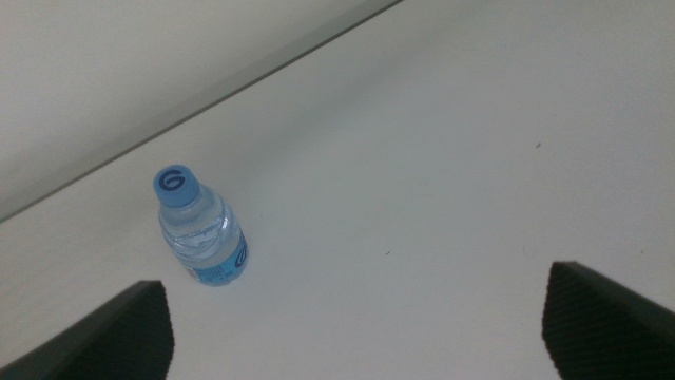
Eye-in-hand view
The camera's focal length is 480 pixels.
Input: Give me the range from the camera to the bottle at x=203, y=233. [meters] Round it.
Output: About 0.42 m.
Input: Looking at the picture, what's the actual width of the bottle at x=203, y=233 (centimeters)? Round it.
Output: Close to 6 cm.
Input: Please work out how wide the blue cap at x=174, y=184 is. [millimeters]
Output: I'd say 32 mm.
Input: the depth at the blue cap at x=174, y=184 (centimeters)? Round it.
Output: 38 cm from the camera.
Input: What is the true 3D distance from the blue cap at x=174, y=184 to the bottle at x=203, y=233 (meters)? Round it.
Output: Best guess: 0.06 m.
